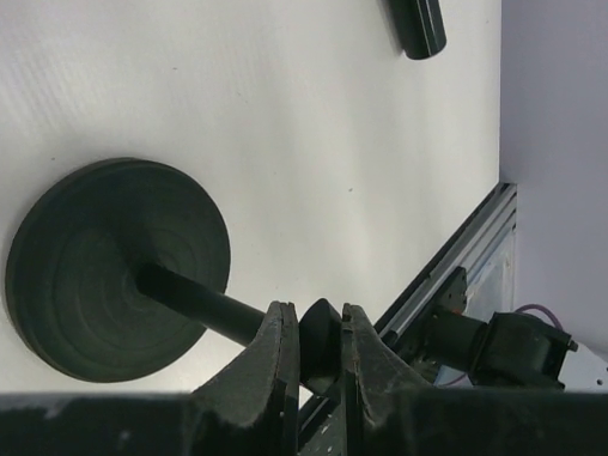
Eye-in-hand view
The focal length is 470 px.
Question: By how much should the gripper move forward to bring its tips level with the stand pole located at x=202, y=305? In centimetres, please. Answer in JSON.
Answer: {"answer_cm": 2.8}

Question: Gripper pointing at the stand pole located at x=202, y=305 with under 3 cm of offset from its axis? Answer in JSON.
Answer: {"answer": false}

